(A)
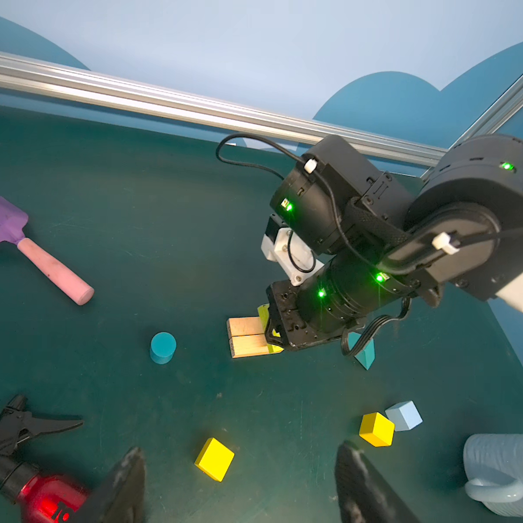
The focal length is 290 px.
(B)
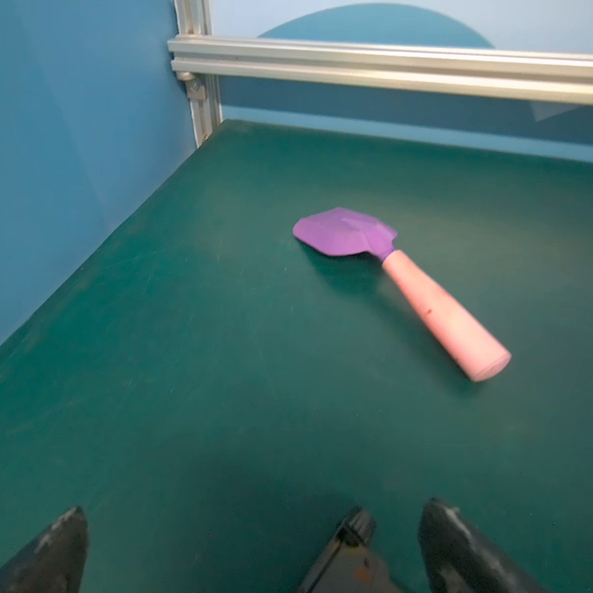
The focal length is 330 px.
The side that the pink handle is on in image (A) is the left.
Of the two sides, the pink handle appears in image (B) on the right.
